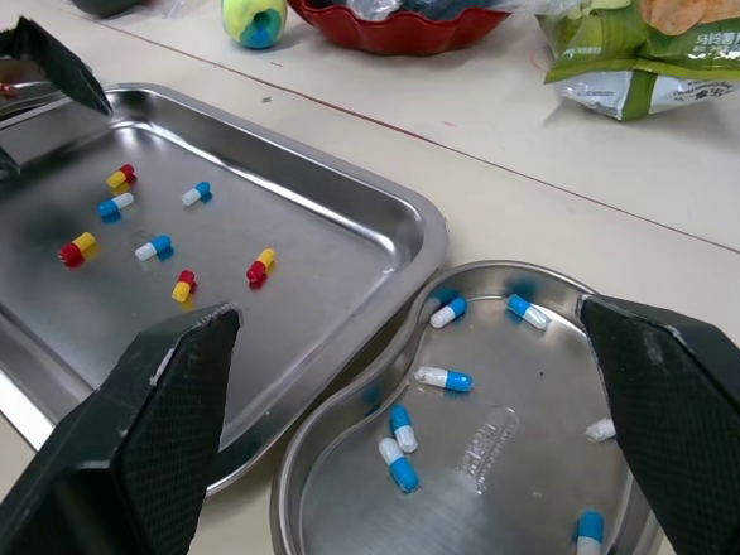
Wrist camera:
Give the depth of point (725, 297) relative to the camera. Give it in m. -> 0.249
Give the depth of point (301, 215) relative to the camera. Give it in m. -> 0.299
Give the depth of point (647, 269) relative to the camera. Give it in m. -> 0.263
